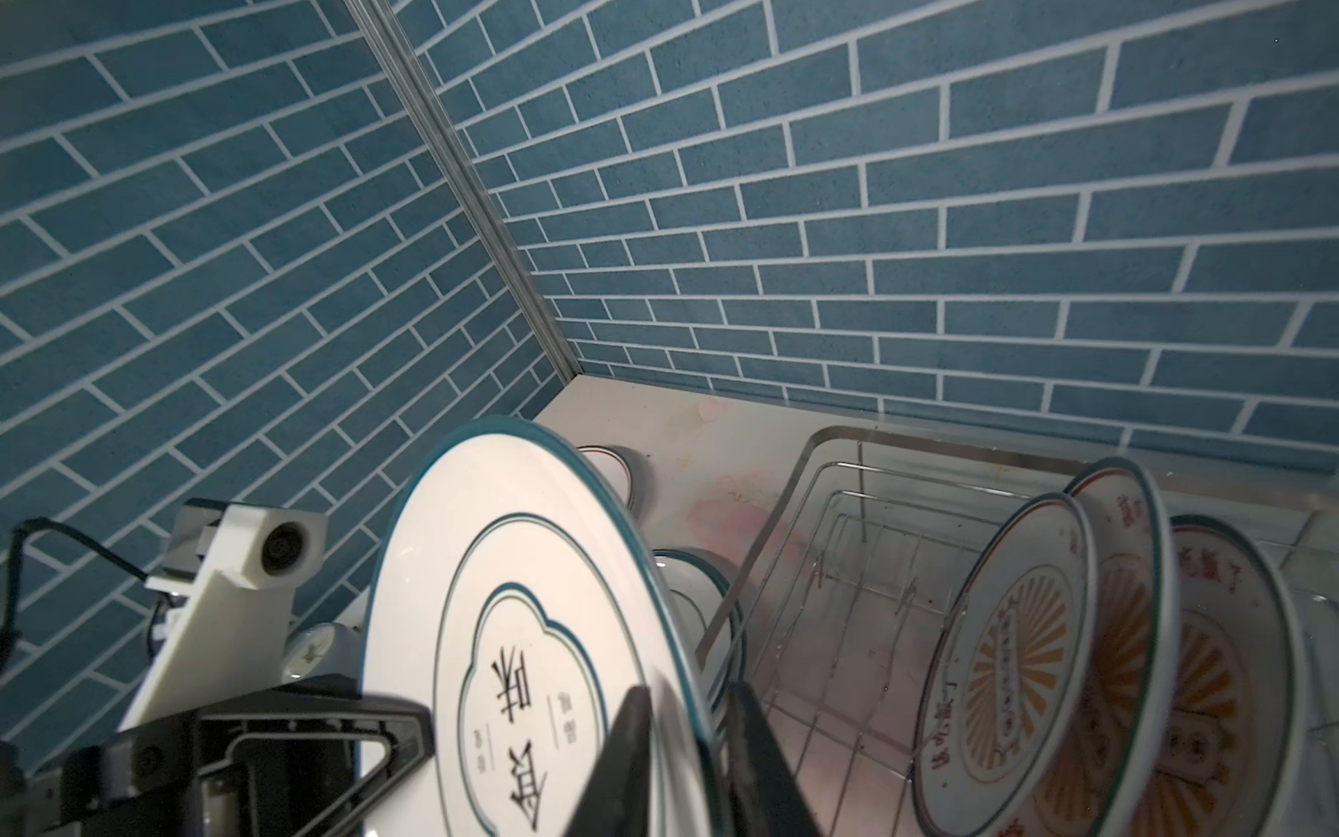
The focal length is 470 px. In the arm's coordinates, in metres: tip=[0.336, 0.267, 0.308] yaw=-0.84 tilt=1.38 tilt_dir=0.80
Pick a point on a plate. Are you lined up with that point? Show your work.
Plate: at (1015, 643)
Where the gripper would land if lowered straight down: (676, 708)
Offset right in the image ≈ 0.132 m
Offset up in the image ≈ 0.096 m
Image right, in the arm's axes = (cos(yaw), sin(yaw)) = (cos(-0.84), sin(-0.84)) = (0.667, -0.745)
Image up, in the arm's axes = (-sin(yaw), cos(yaw)) = (0.745, 0.667)
Move = offset right × image right + offset up × image up = 0.132 × (0.667, -0.745) + 0.096 × (0.745, 0.667) = (0.160, -0.034) m
New position = tip + move = (0.336, 0.267) + (0.160, -0.034) = (0.496, 0.233) m
Length of the move = √(0.160² + (-0.034)²) = 0.164 m
Lined up (within 0.02 m)? 0.164 ≥ 0.02, so no
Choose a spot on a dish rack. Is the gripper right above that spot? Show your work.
Dish rack: at (890, 513)
Where the gripper would land if lowered straight down: (676, 708)
Offset right in the image ≈ 0.120 m
Offset up in the image ≈ 0.272 m
Image right, in the arm's axes = (cos(yaw), sin(yaw)) = (cos(-0.84), sin(-0.84)) = (0.667, -0.745)
Image up, in the arm's axes = (-sin(yaw), cos(yaw)) = (0.745, 0.667)
Move = offset right × image right + offset up × image up = 0.120 × (0.667, -0.745) + 0.272 × (0.745, 0.667) = (0.283, 0.092) m
New position = tip + move = (0.336, 0.267) + (0.283, 0.092) = (0.619, 0.359) m
Length of the move = √(0.283² + 0.092²) = 0.298 m
Lined up (within 0.02 m)? 0.298 ≥ 0.02, so no
